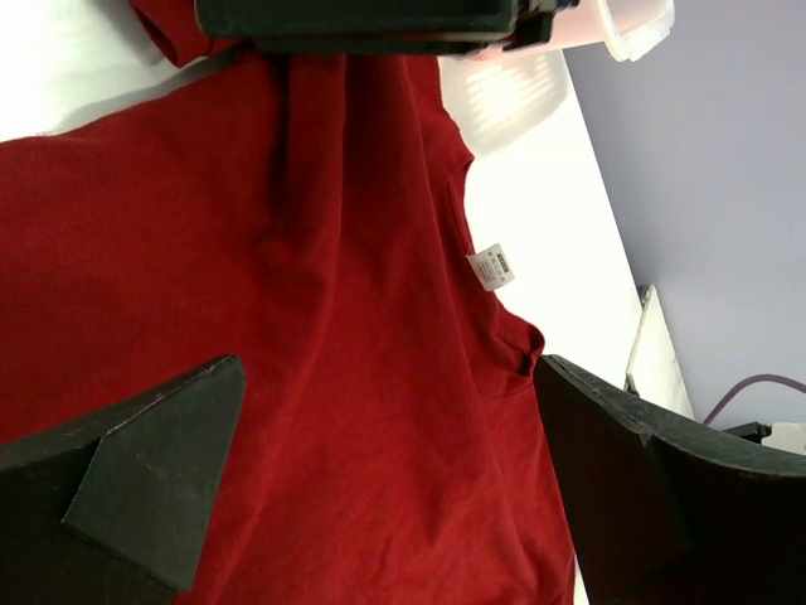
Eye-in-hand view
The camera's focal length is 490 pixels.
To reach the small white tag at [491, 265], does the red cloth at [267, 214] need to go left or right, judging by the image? Right.
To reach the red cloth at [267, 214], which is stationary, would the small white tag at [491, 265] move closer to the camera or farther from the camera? Closer.
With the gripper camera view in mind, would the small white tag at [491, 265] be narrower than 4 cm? Yes.
